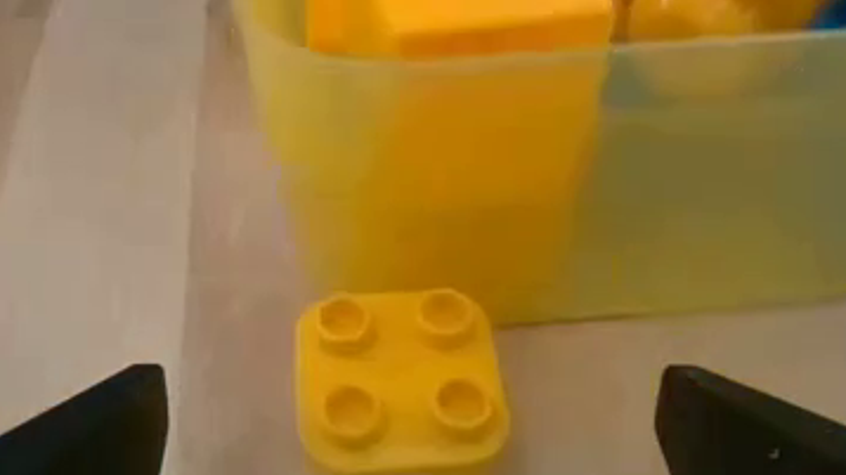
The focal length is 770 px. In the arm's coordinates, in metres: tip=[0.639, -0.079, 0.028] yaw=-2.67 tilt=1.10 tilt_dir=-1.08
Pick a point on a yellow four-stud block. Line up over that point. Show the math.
Yellow four-stud block: pixel (400, 402)
Spot straight below the gripper: (422, 424)
Gap right in the picture ≈ -0.004 m
Gap up in the picture ≈ 0.004 m
Picture right, in the arm's axes = (cos(yaw), sin(yaw)) = (cos(-2.67), sin(-2.67)) = (-0.891, -0.454)
Picture up, in the arm's axes = (-sin(yaw), cos(yaw)) = (0.454, -0.891)
Move = gap right * picture right + gap up * picture up = -0.004 * (-0.891, -0.454) + 0.004 * (0.454, -0.891) = (0.005, -0.002) m
Target = tip + move = (0.639, -0.079) + (0.005, -0.002) = (0.644, -0.081) m
Length of the move = sqrt(0.005^2 + (-0.002)^2) = 0.005 m
Lined up before the move (within 0.02 m)? 0.005 < 0.02, so yes
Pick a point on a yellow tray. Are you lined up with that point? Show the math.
Yellow tray: pixel (726, 173)
Spot straight below the gripper: (422, 424)
Gap right in the picture ≈ 0.049 m
Gap up in the picture ≈ 0.031 m
Picture right, in the arm's axes = (cos(yaw), sin(yaw)) = (cos(-2.67), sin(-2.67)) = (-0.891, -0.454)
Picture up, in the arm's axes = (-sin(yaw), cos(yaw)) = (0.454, -0.891)
Move = gap right * picture right + gap up * picture up = 0.049 * (-0.891, -0.454) + 0.031 * (0.454, -0.891) = (-0.030, -0.050) m
Target = tip + move = (0.639, -0.079) + (-0.030, -0.050) = (0.609, -0.129) m
Length of the move = sqrt((-0.030)^2 + (-0.050)^2) = 0.058 m
Lined up (within 0.02 m)? 0.058 >= 0.02, so no
